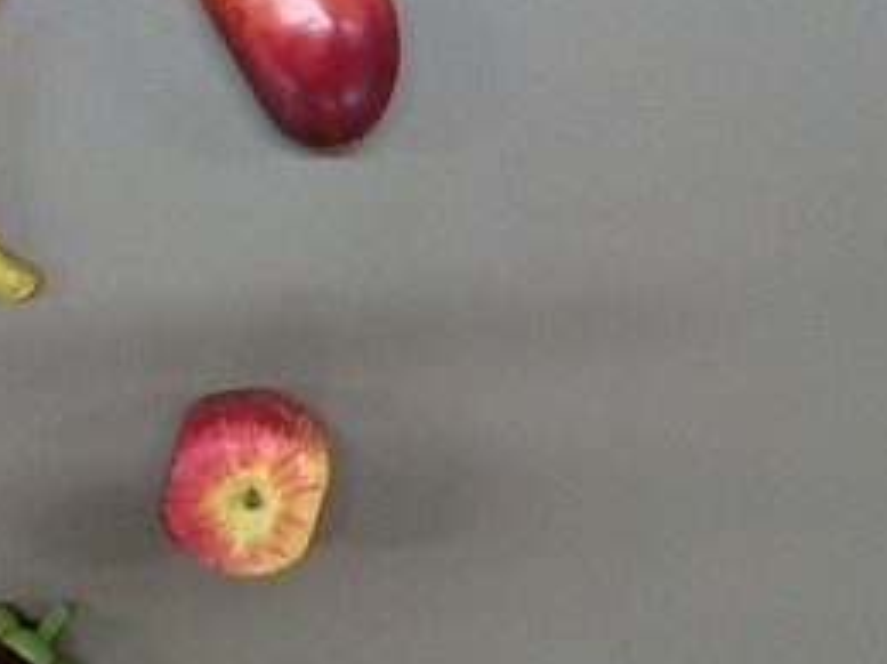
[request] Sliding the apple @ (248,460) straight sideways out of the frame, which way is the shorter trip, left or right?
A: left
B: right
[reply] A
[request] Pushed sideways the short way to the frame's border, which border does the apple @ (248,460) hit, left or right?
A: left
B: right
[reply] A
